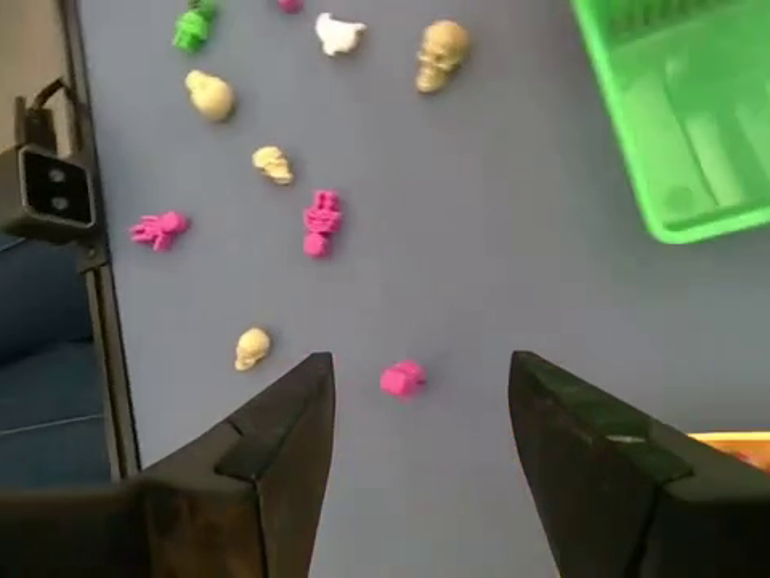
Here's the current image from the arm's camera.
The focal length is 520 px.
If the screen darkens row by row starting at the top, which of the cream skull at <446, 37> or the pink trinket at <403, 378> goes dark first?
the cream skull

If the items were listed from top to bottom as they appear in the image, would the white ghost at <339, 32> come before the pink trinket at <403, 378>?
yes

